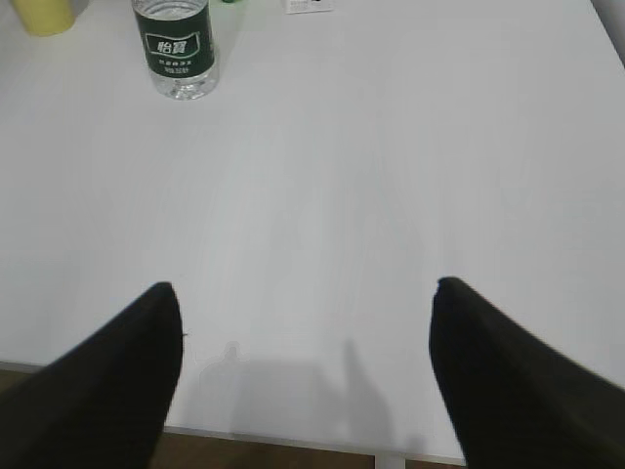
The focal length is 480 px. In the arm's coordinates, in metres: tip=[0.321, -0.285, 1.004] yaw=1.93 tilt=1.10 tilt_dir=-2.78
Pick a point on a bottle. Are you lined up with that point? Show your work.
Bottle: at (174, 26)
Spot straight below the gripper: (311, 466)
Offset right in the image ≈ -0.094 m
Offset up in the image ≈ 0.275 m
Image right, in the arm's axes = (cos(yaw), sin(yaw)) = (cos(1.93), sin(1.93)) = (-0.352, 0.936)
Image up, in the arm's axes = (-sin(yaw), cos(yaw)) = (-0.936, -0.352)
Move = offset right * image right + offset up * image up = -0.094 * (-0.352, 0.936) + 0.275 * (-0.936, -0.352) = (-0.224, -0.185) m
Target = tip + move = (0.321, -0.285) + (-0.224, -0.185) = (0.097, -0.470) m
Distance to move = sqrt((-0.224)^2 + (-0.185)^2) = 0.291 m
Lined up (within 0.02 m)? 0.291 >= 0.02, so no
